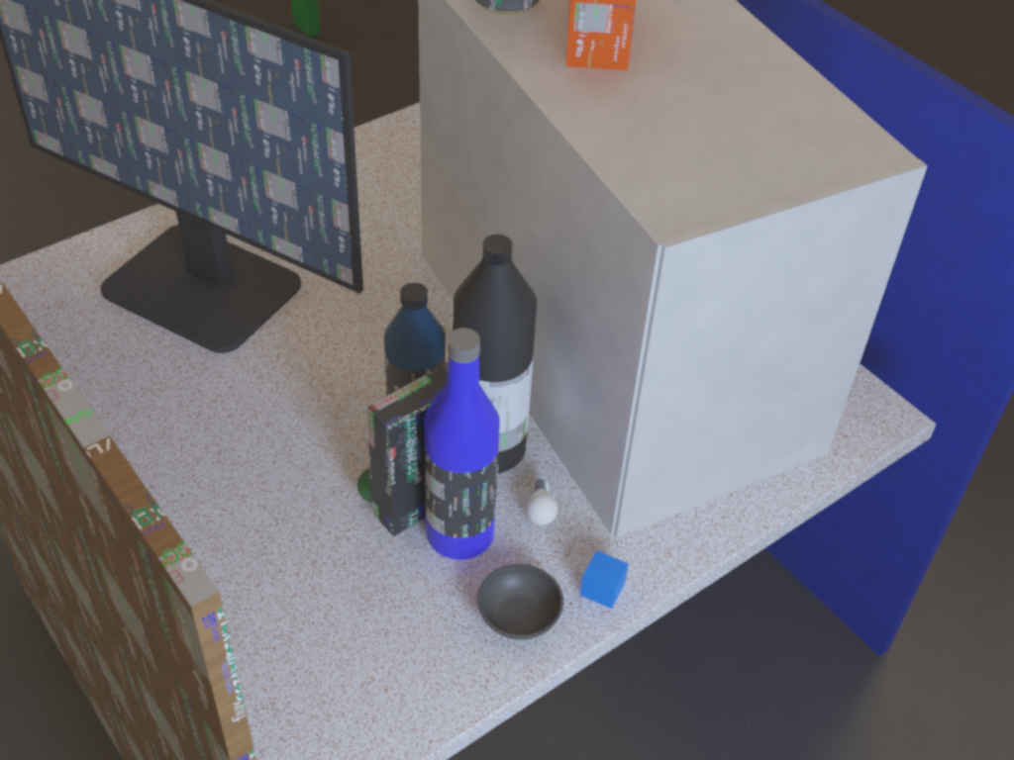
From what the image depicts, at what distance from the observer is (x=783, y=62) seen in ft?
4.33

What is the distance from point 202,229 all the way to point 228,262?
2.73 inches

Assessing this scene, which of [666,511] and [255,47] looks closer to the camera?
[255,47]

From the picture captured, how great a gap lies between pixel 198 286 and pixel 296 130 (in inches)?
14.52

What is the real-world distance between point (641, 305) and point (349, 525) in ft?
1.46

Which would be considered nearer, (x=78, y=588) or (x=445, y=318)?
(x=78, y=588)

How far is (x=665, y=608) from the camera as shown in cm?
137.4

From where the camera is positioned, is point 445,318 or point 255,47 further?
point 445,318

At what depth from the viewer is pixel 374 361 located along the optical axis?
158.8 cm

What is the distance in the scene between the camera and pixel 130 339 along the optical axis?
5.243 ft

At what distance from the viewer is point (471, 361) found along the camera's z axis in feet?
3.93

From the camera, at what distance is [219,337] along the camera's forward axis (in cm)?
159.2

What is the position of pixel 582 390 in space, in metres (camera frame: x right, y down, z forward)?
(0.081, 0.011, 1.365)

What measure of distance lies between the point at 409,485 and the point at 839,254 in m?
0.50

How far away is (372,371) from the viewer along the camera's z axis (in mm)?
1577

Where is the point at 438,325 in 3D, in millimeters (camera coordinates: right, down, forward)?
(-75, -60, 1397)

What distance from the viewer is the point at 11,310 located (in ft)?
3.28
